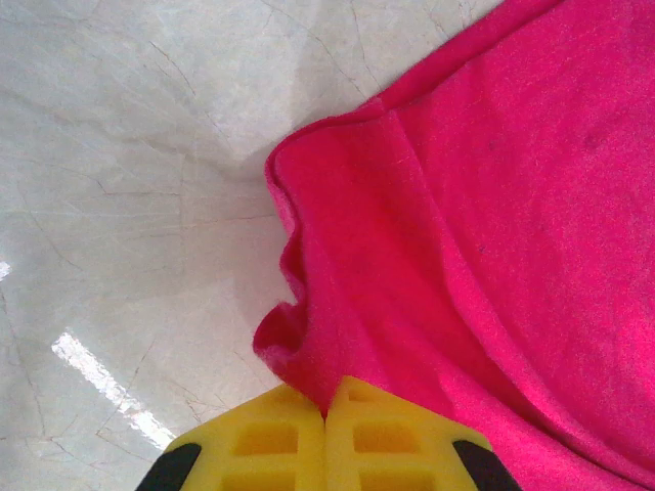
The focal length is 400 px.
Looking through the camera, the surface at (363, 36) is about 5.0 inches away.
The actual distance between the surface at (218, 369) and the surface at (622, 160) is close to 7.6 inches.
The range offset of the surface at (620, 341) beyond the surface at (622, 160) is 1.4 inches.
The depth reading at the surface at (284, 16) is 4.6 inches.
